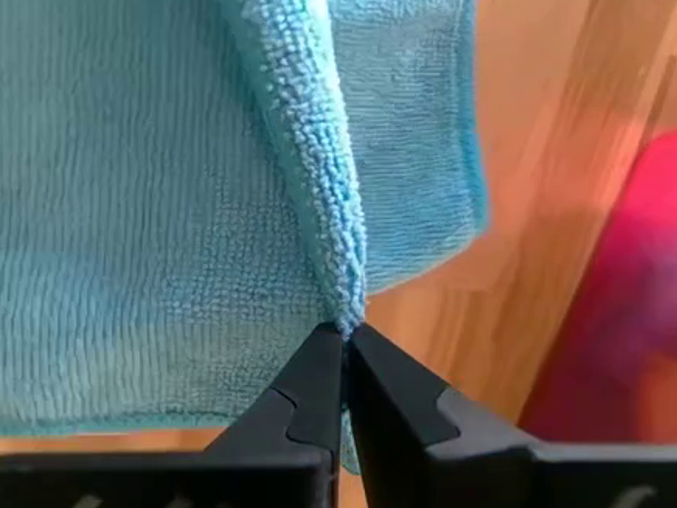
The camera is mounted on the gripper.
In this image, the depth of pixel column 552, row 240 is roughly 7.9 inches.
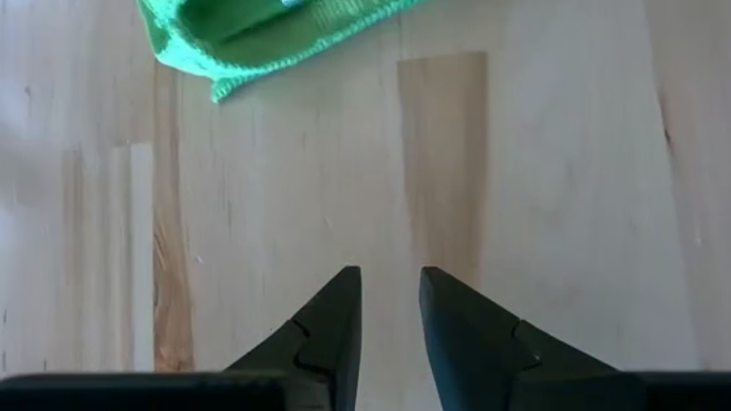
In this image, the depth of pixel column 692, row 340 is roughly 4.9 inches.
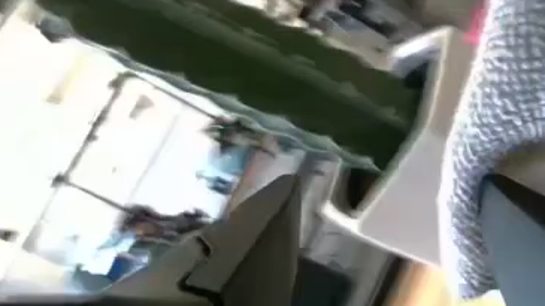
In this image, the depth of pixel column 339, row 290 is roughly 109.7 inches.
